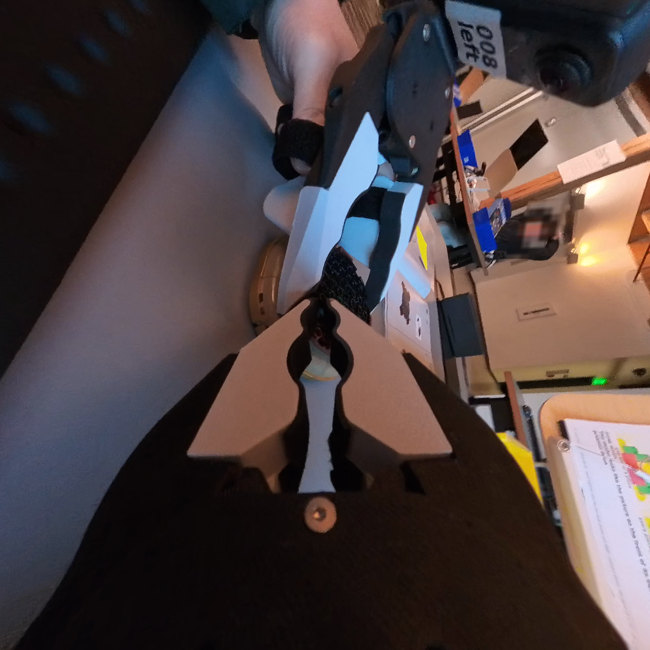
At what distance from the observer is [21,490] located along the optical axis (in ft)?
0.255

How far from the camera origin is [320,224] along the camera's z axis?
0.129 meters

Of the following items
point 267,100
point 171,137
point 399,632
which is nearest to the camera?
point 399,632

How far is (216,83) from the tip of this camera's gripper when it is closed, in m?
0.158

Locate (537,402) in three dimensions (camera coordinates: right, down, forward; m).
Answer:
(2.901, 1.052, 3.724)

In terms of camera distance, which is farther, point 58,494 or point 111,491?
point 58,494

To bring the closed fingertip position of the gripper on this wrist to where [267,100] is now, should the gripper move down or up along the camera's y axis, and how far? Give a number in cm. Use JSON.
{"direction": "up", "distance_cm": 16.6}

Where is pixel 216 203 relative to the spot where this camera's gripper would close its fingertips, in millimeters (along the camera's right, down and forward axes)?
(-60, -56, 2)

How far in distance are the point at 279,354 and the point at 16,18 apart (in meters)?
0.129

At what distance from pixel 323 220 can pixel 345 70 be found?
0.062 meters

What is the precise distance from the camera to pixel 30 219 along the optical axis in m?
0.077

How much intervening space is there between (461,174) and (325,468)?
2607 millimetres

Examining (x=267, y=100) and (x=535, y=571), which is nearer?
(x=535, y=571)

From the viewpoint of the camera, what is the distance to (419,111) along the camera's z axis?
0.146 metres

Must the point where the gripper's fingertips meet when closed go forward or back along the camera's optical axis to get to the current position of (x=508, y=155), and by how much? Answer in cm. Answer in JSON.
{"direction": "forward", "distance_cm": 192.8}

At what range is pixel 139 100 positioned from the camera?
112 millimetres

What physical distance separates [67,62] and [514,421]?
68.76 inches

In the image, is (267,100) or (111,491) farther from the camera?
(267,100)

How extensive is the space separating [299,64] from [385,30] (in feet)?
0.167

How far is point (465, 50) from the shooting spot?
140 millimetres

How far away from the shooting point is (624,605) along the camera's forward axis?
29.1 centimetres

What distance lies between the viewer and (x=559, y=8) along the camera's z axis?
0.314ft

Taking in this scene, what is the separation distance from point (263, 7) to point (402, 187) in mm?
125

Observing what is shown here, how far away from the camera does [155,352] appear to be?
4.48 inches

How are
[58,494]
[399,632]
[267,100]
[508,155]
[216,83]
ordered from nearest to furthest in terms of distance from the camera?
[399,632], [58,494], [216,83], [267,100], [508,155]

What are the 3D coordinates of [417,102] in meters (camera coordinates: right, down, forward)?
(0.048, -0.116, 0.142)

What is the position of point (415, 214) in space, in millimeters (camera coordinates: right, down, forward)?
(65, -79, 196)
